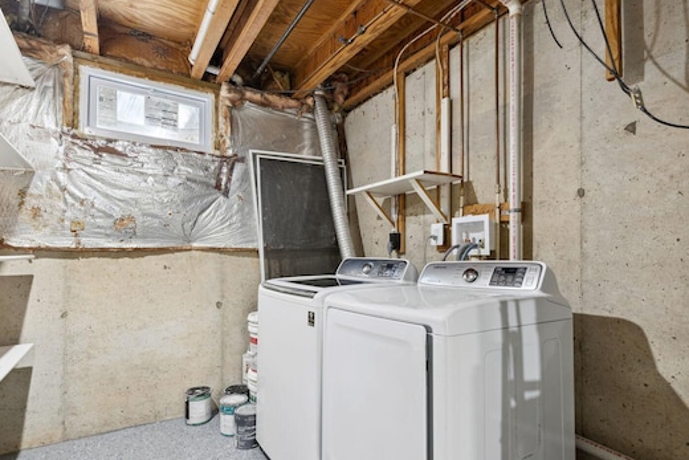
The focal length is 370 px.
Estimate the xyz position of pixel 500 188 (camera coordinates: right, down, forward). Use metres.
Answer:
(0.76, -0.20, 1.85)

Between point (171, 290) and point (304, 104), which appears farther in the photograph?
point (304, 104)

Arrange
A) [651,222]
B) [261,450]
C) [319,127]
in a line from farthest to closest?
1. [319,127]
2. [261,450]
3. [651,222]

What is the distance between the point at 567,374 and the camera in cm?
132

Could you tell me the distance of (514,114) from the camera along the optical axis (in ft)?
5.71

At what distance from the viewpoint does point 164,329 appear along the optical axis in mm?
2403

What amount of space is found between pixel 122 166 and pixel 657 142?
2719mm

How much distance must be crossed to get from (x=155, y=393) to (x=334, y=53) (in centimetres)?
246

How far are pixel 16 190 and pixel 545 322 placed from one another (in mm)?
2682

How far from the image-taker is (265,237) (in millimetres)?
2642

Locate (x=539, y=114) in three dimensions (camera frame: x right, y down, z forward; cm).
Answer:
(89, -52, 174)

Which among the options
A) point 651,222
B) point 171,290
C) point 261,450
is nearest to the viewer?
point 651,222

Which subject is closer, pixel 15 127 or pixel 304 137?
pixel 15 127

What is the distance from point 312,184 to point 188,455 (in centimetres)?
194

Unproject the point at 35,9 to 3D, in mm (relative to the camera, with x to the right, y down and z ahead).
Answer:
(-1824, -1290, 2194)

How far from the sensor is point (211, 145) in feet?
8.76

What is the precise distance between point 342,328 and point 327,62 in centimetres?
182

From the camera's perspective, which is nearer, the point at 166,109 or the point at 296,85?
the point at 166,109

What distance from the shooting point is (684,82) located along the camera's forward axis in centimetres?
133

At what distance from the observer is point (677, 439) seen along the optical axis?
1273mm

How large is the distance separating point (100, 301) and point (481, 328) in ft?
7.34

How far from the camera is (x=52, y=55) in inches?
86.2

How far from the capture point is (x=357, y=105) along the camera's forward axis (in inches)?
119
